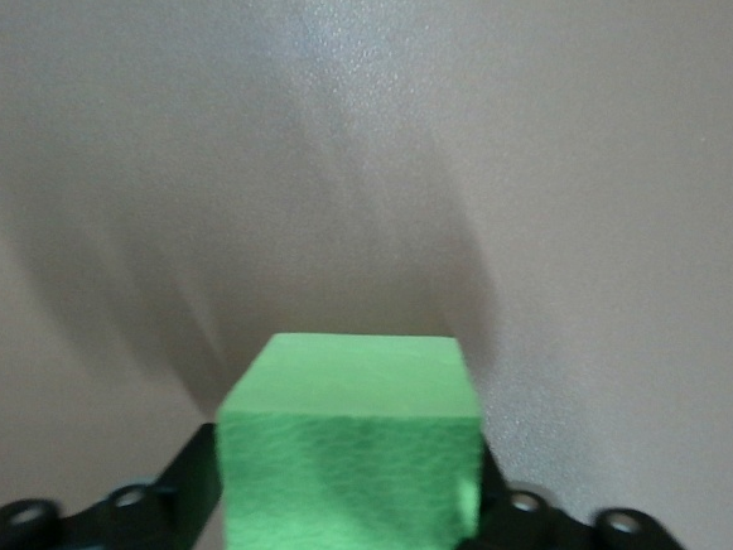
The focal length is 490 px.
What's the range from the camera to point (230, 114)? About 15.5 centimetres
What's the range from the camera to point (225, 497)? About 10.9 centimetres
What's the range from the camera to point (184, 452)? About 13.3 centimetres
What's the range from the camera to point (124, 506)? About 10.7 centimetres
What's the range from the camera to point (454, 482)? About 10.9 centimetres
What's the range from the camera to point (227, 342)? About 16.8 centimetres
